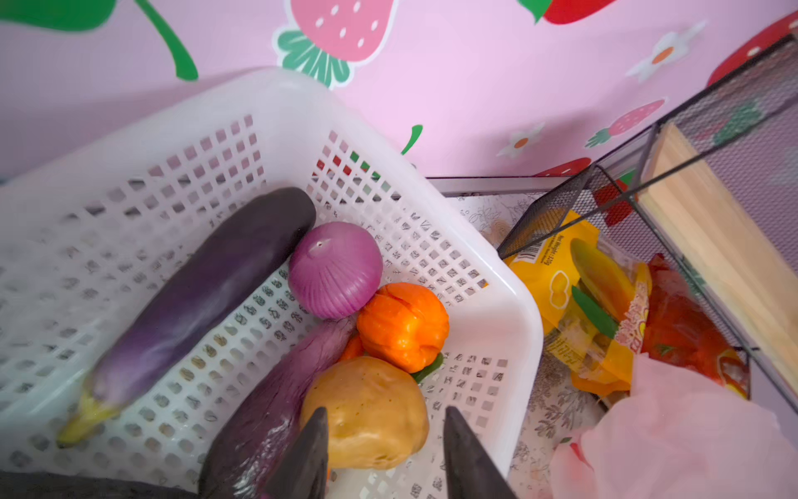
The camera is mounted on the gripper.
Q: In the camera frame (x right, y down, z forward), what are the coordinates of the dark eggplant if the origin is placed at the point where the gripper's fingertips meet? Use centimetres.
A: (-11.2, -3.2, 8.0)
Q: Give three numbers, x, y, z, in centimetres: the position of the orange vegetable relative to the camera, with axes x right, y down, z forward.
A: (1.1, 4.1, 19.0)
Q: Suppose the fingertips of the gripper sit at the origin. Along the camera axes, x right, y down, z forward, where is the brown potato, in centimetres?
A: (-0.9, 1.8, 6.5)
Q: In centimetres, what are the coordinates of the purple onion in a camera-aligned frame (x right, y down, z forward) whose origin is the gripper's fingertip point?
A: (-3.6, -4.5, 10.1)
